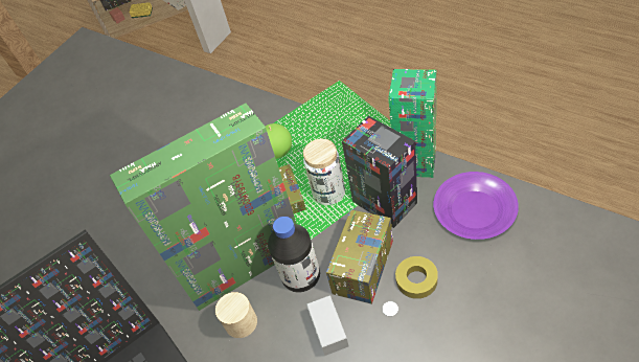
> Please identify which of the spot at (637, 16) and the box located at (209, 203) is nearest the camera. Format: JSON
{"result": "box located at (209, 203)"}
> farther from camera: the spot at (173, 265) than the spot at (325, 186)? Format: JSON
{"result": false}
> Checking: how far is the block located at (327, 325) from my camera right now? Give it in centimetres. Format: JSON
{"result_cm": 92.1}
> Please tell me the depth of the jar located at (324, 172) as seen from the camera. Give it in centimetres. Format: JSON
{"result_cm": 102.0}
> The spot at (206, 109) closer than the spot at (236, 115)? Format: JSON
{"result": false}
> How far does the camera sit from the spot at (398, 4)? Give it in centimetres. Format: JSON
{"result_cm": 264.3}
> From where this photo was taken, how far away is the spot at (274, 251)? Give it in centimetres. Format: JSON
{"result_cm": 92.5}
